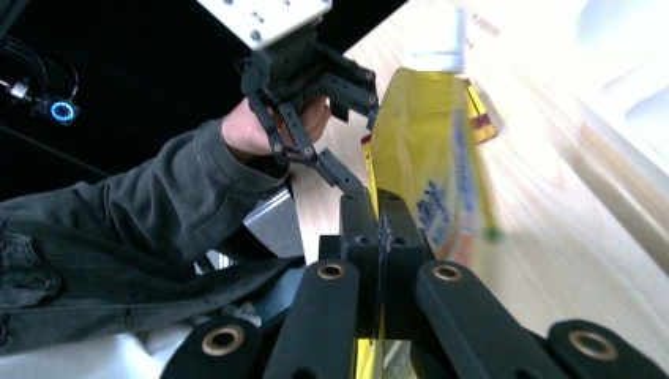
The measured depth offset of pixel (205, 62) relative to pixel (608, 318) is 87cm.
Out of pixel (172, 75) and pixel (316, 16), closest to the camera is pixel (316, 16).
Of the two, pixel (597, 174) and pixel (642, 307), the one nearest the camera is pixel (642, 307).
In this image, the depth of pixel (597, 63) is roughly 23cm.
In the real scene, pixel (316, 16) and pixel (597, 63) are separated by 19cm, point to point.
